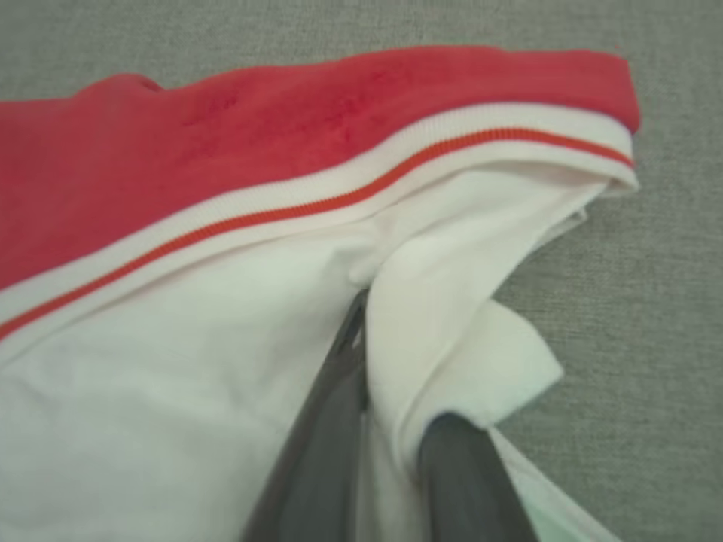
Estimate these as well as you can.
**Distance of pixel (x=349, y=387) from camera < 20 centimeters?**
Yes

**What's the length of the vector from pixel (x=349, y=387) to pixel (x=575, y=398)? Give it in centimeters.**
Roughly 5.8 centimeters

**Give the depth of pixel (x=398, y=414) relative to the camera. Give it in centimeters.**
Roughly 6.8 centimeters

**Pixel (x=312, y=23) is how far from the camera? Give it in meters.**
Roughly 0.131 meters

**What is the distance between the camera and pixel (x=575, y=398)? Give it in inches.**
Roughly 3.5 inches

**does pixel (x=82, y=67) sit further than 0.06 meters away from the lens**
Yes

